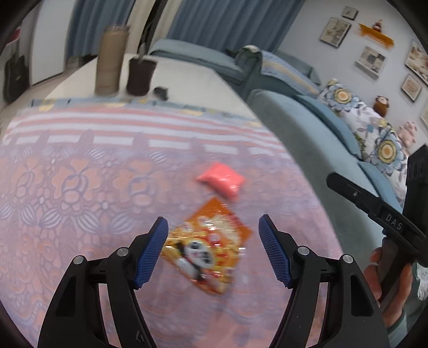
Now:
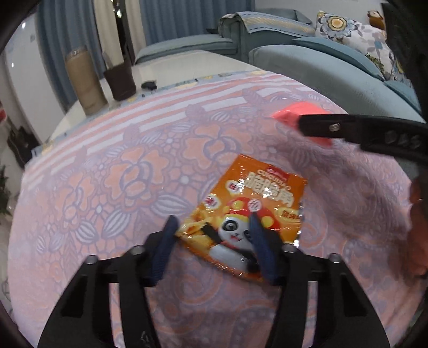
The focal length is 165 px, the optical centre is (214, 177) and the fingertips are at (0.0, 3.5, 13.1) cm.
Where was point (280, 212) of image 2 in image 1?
[229, 247]
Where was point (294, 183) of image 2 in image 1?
[244, 231]
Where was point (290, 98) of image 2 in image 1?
[271, 163]
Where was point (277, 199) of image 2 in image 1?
[229, 238]
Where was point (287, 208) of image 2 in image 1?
[234, 246]
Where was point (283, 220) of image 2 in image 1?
[230, 252]
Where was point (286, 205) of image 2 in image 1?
[234, 244]
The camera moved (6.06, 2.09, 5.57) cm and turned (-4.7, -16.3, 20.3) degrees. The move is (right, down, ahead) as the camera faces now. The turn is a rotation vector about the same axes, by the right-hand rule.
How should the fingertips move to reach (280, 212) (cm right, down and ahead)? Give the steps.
Match in image 1: (229, 247)
Lens distortion: too large to triangulate
Depth ~ 12.0 cm
Right of the camera ~ 5.2 cm
Down from the camera ~ 2.7 cm
Offset = (right, down, depth) - fingertips = (5.2, 2.7, 12.0) - (0.0, 3.5, 13.1) = (5.2, -0.8, -1.1) cm
Between the fingers? no
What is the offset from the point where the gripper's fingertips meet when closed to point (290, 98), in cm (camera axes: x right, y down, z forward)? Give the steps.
Match in image 1: (271, 163)
Lens distortion: too large to triangulate
Depth ~ 24.4 cm
Right of the camera ~ 13.5 cm
Down from the camera ~ -13.9 cm
Offset = (right, down, depth) - fingertips = (13.5, -13.9, 24.4) - (0.0, 3.5, 13.1) = (13.5, -17.4, 11.3) cm
Between the fingers? no
